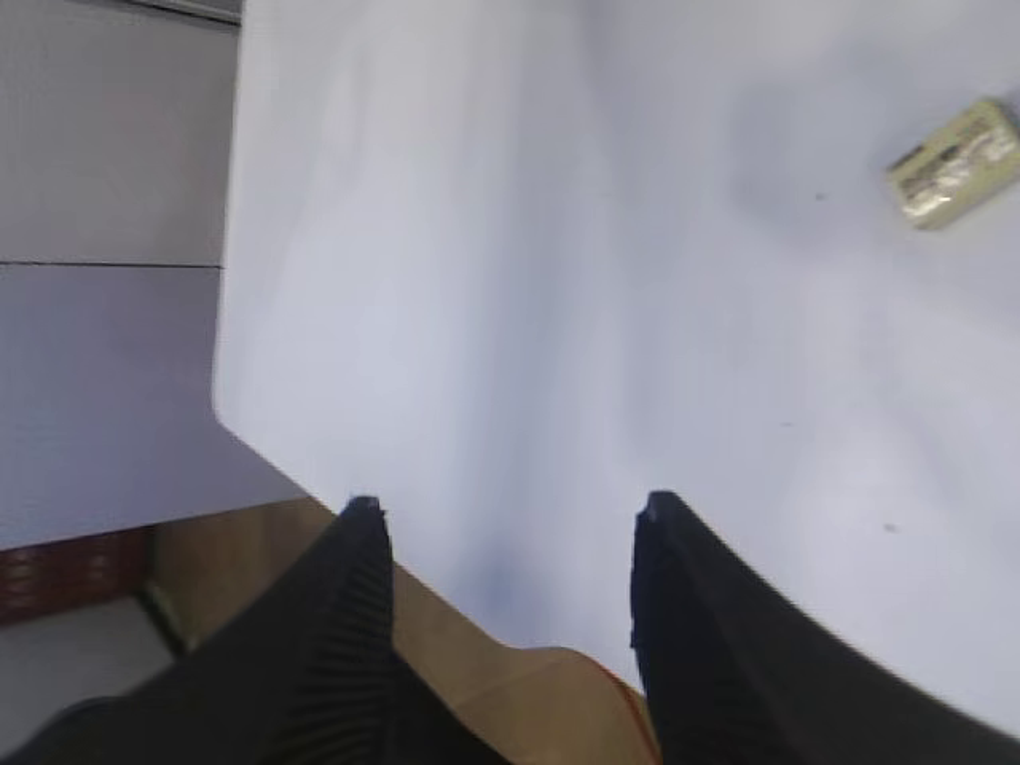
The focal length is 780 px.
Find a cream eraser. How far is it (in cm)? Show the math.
Pixel: (955, 164)
Opposite edges: (936, 129), (984, 202)
Size in the image = √((984 - 936)² + (202 - 129)²) = 87 px
Actual size ≈ 2.4 cm
Depth = focal length × actual size / size in the image = 780 × 2.4 / 87 = 21.5 cm
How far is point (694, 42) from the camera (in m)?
0.295
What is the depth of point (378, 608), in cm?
10.6
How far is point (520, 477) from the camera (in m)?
0.377
